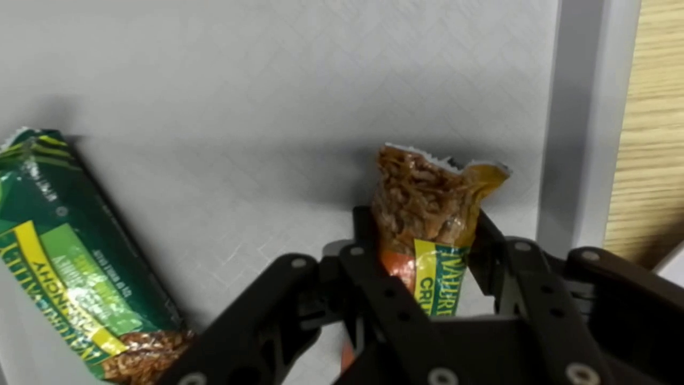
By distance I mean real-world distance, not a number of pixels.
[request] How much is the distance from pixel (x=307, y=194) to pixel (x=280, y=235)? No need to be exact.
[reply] 2 centimeters
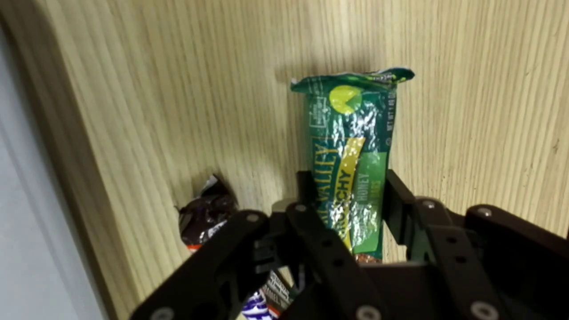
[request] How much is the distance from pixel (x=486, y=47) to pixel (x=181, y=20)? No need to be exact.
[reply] 16 centimeters
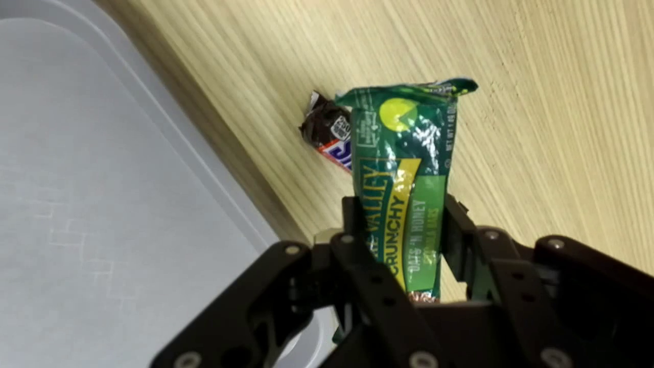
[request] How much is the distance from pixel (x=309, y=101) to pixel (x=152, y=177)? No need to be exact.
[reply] 10 centimeters
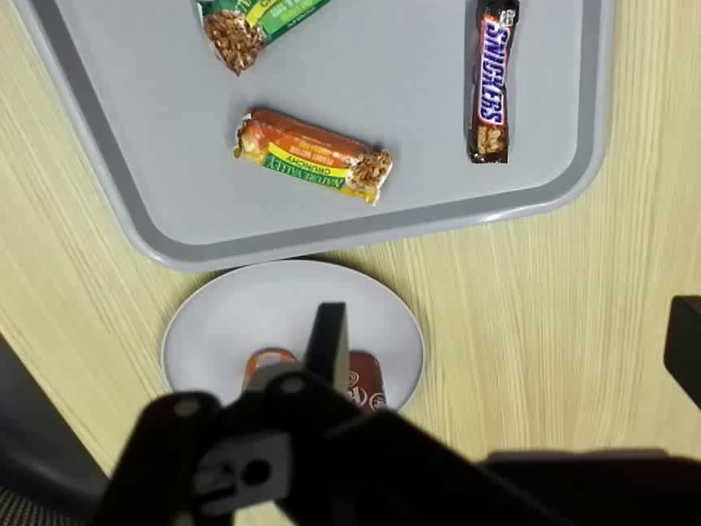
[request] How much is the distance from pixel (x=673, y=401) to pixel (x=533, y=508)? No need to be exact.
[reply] 74 centimeters
